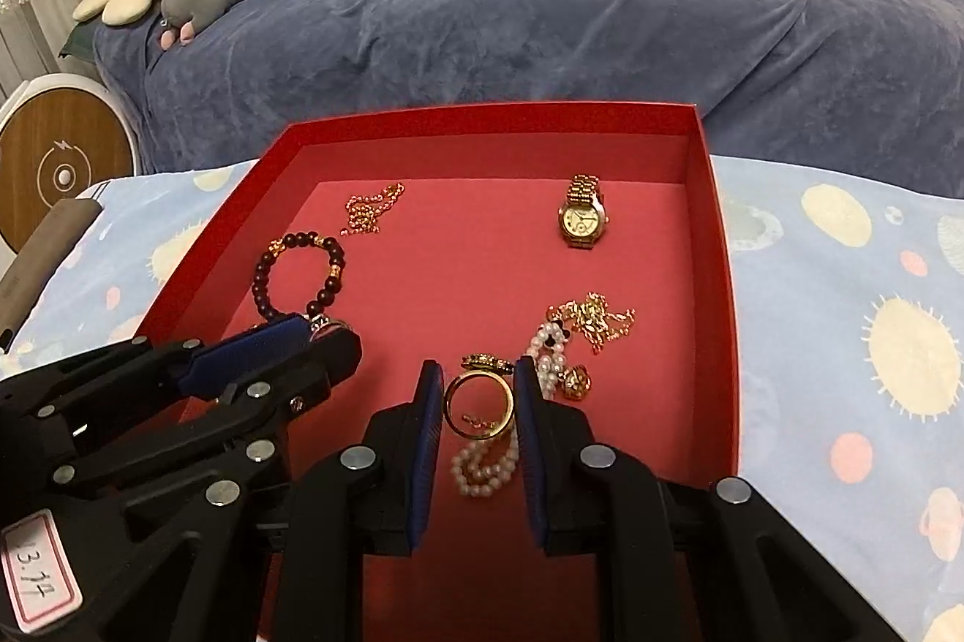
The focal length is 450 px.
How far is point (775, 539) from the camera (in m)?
0.051
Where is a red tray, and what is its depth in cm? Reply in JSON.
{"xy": [481, 632], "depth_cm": 10.9}
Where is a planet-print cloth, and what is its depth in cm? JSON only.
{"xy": [847, 392], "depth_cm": 13.1}
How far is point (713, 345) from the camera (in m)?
0.133
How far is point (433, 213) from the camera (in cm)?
24.9
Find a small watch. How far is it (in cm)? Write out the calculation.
Location: (583, 217)
Edge pixels: (570, 245), (598, 181)
Size in the image = sqrt((598 - 570)**2 + (245 - 181)**2) = 70 px
Physical size ~ 3.2 cm
Distance from the camera = focal length * physical size / size in the image = 450 * 3.2 / 70 = 20.6 cm
